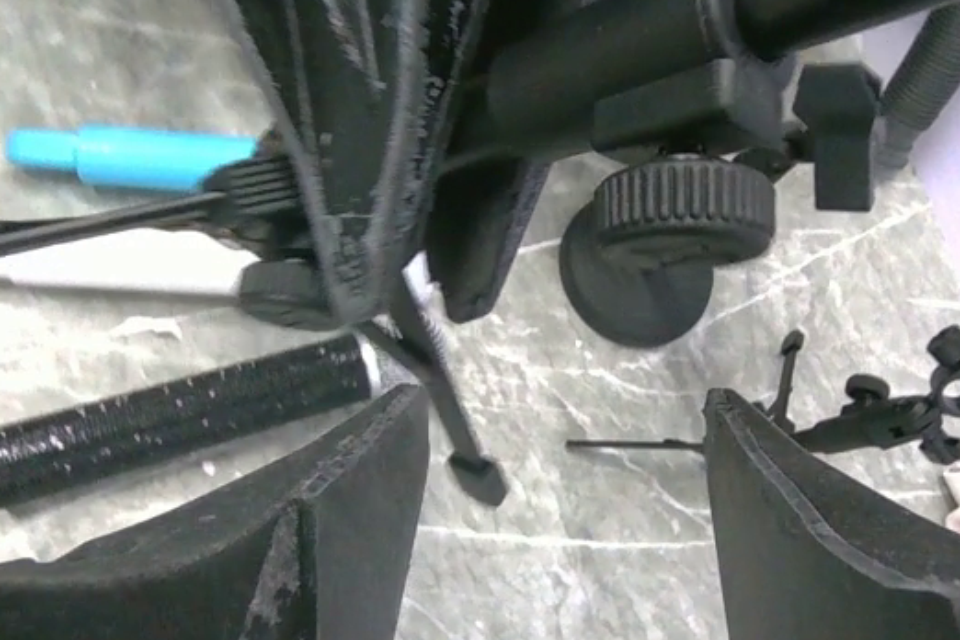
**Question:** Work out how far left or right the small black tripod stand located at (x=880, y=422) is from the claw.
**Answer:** 14.0 cm to the right

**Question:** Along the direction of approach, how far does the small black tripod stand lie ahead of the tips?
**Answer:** about 11.7 cm

